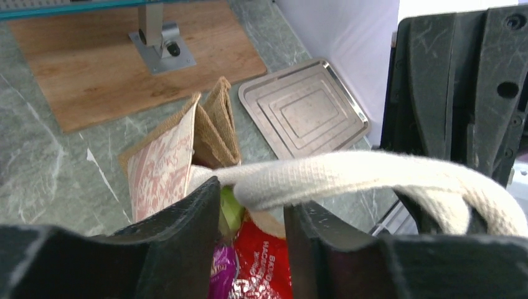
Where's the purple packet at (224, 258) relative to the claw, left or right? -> Relative to the end effector, the purple packet at (224, 258) falls on the left.
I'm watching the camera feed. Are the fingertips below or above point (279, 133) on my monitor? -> The fingertips appear below point (279, 133) in the 2D image.
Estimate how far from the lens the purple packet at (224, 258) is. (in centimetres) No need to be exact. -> The purple packet at (224, 258) sits 28 centimetres from the camera.
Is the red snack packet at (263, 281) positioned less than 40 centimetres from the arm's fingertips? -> yep
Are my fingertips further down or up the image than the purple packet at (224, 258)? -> In the image, the fingertips appear further up.
